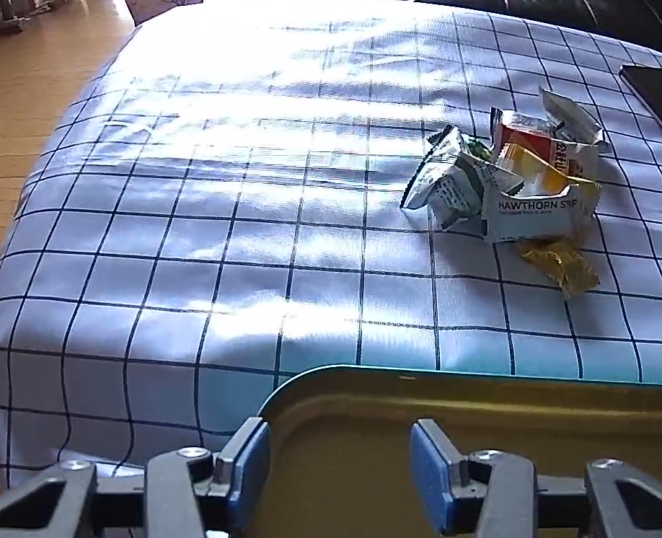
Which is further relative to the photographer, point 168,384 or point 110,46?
point 110,46

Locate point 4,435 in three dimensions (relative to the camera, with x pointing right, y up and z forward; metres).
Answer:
(-0.195, -0.095, 0.267)

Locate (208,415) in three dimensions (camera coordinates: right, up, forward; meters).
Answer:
(-0.064, -0.075, 0.268)

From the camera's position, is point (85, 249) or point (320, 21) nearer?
point (85, 249)

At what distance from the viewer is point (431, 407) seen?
25.1 cm

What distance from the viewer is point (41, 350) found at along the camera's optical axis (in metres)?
0.279

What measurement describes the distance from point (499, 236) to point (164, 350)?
210 millimetres

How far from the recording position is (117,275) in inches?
12.17

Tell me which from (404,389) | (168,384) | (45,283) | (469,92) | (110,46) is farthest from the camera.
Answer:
(110,46)

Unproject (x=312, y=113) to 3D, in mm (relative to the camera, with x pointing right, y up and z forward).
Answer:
(-15, 122, 412)

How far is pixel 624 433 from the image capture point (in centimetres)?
24.5

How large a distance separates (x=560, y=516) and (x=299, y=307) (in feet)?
0.725

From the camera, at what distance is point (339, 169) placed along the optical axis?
370mm

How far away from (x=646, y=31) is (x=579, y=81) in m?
1.064

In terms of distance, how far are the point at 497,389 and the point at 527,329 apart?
0.199ft

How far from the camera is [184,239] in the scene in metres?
0.328

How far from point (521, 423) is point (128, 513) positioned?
0.212 m

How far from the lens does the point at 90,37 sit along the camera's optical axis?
6.323ft

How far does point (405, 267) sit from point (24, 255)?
24.9 cm

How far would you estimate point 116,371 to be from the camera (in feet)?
0.897

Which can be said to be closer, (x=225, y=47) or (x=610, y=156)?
(x=610, y=156)

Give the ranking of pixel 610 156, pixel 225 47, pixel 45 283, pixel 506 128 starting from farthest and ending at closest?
pixel 225 47 → pixel 610 156 → pixel 506 128 → pixel 45 283

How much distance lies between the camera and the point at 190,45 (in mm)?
479
